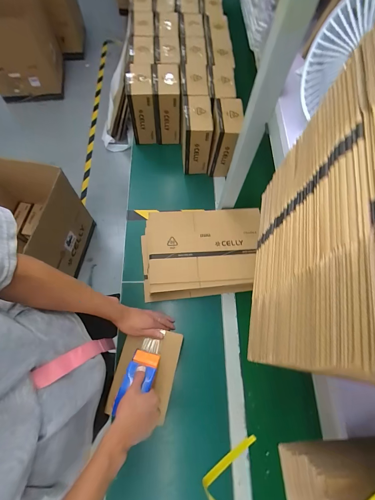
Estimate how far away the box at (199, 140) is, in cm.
84.3
